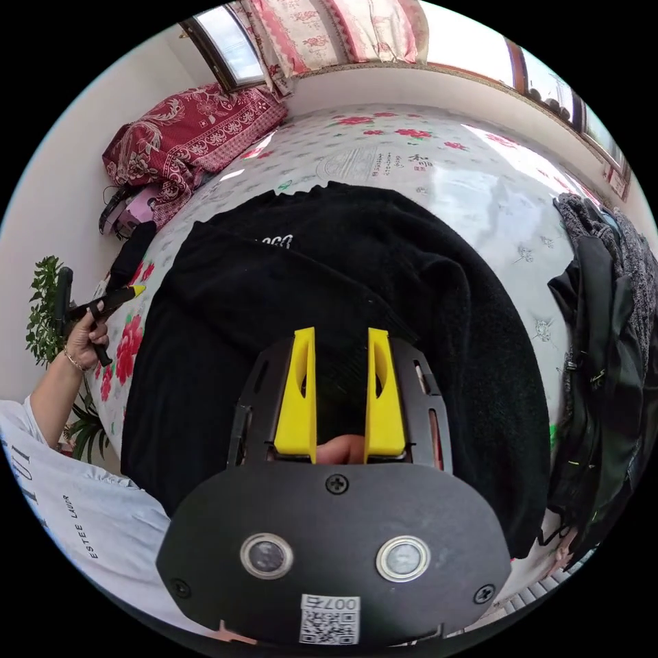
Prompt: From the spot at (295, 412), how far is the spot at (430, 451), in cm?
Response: 5.2

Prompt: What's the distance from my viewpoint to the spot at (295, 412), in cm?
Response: 7.1

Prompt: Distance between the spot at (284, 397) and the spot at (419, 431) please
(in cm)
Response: 5.6

